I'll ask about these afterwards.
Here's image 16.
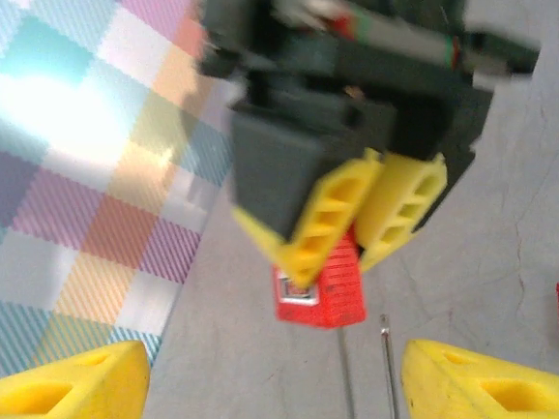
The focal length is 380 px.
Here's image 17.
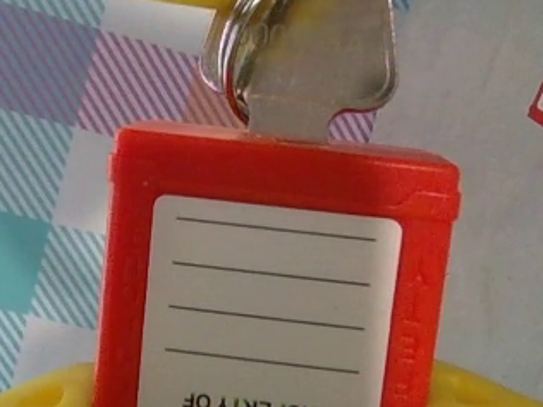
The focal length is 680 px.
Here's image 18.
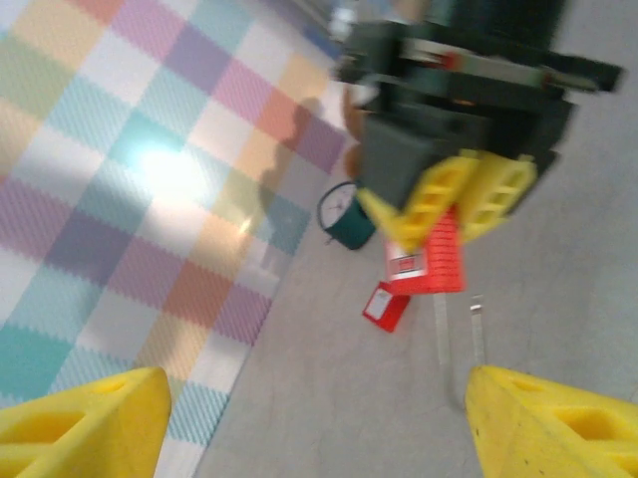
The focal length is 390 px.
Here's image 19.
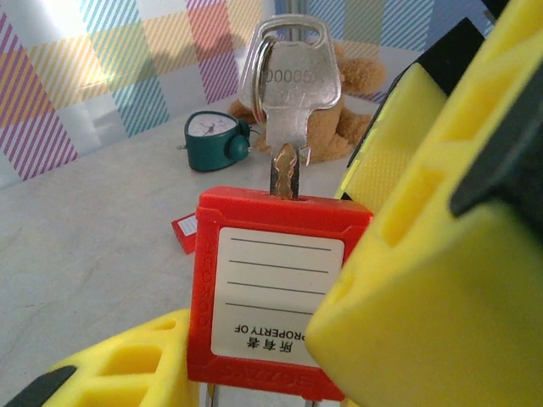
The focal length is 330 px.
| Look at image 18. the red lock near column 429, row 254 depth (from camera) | 18 centimeters. |
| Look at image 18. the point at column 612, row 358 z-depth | 25 centimeters. |
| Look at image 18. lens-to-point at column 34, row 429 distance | 7 centimeters. |
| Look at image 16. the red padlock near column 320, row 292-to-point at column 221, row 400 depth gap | 30 centimeters. |
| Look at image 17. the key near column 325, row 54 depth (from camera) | 8 centimeters. |
